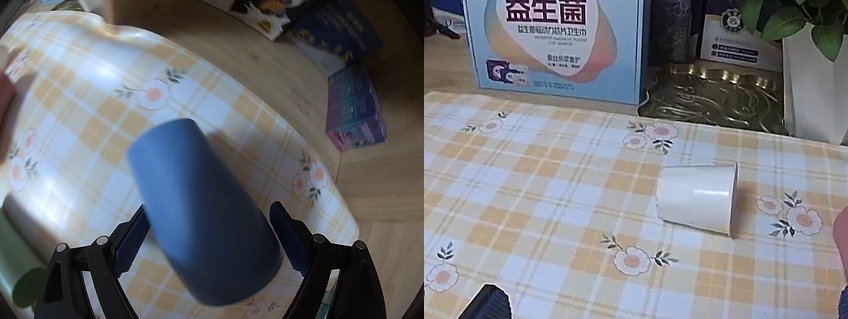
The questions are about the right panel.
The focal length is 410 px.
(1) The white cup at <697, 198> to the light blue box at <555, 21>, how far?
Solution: about 13.5 inches
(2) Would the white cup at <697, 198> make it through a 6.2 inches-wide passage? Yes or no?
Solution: yes
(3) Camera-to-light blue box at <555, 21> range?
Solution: about 20.6 inches
